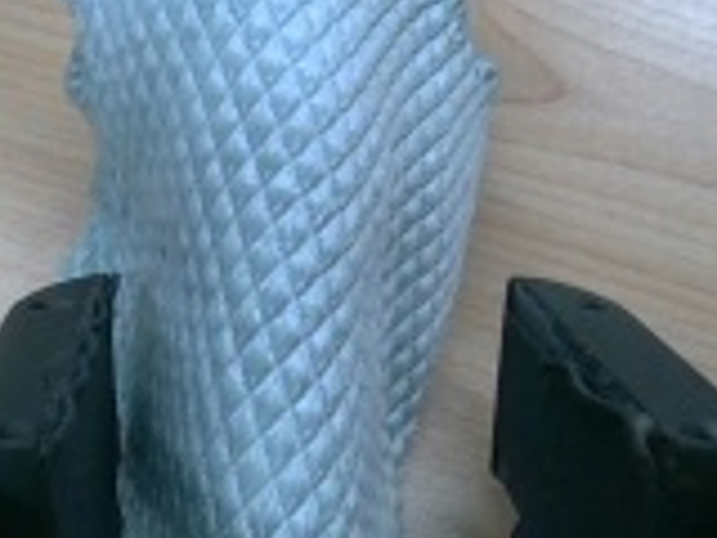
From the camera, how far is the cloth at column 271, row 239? Estimated at 7.7 cm.
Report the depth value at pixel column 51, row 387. It's about 7.0 cm away.
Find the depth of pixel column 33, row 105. That's 13.6 cm.
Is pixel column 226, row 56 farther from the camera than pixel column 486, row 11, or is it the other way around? Pixel column 486, row 11 is further away.
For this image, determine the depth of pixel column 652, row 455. It's 7.1 cm away.
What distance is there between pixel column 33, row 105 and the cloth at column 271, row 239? About 7.4 cm, straight-line.
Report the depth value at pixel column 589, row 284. I'd estimate 12.8 cm.
